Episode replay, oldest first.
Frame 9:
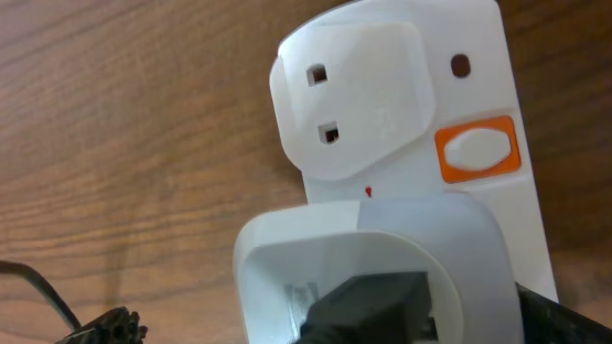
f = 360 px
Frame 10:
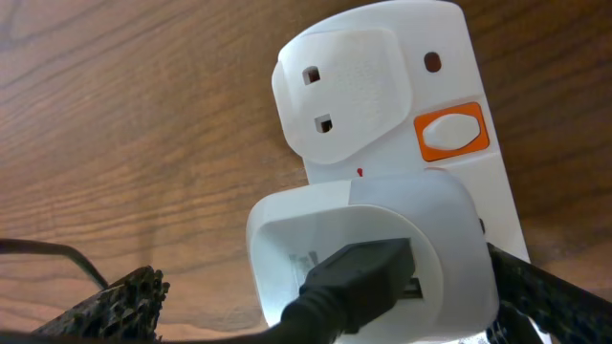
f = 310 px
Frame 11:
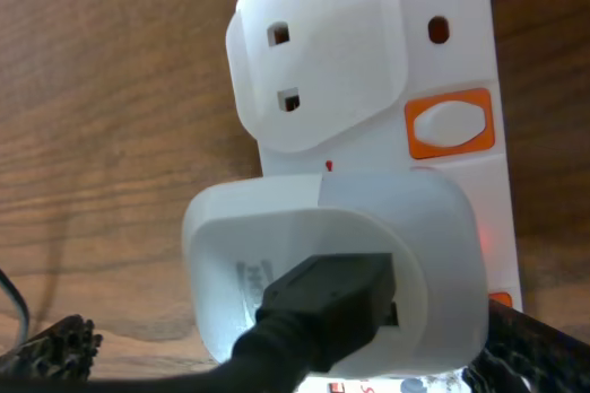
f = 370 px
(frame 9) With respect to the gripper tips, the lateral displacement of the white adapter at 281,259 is 0.005 m left.
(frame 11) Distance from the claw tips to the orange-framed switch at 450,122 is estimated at 0.074 m.
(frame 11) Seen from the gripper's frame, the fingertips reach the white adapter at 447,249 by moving 0.035 m right, 0.035 m up and 0.013 m back.
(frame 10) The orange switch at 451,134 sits 0.068 m from the gripper's fingertips.
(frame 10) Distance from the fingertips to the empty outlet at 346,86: 0.067 m.
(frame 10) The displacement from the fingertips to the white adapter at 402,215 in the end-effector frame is 0.024 m right, 0.030 m up and 0.008 m back.
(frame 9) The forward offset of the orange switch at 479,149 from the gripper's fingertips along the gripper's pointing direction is 0.025 m.
